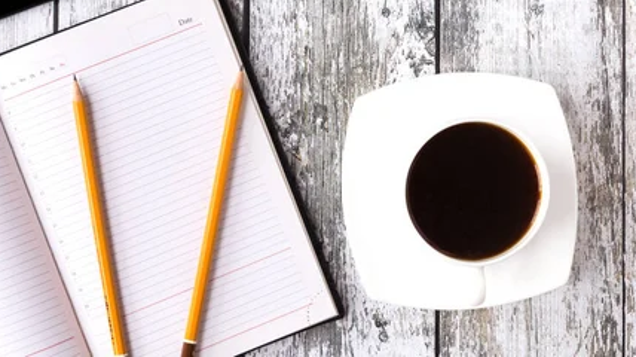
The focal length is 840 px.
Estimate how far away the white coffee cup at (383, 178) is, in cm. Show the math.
Opposite edges: (458, 72), (458, 310)
Physical size ~ 17.0 cm
Size in pixels = 310 - 72 = 238 px
Depth = focal length * physical size / size in pixels = 840 * 17.0 / 238 = 60.0 cm
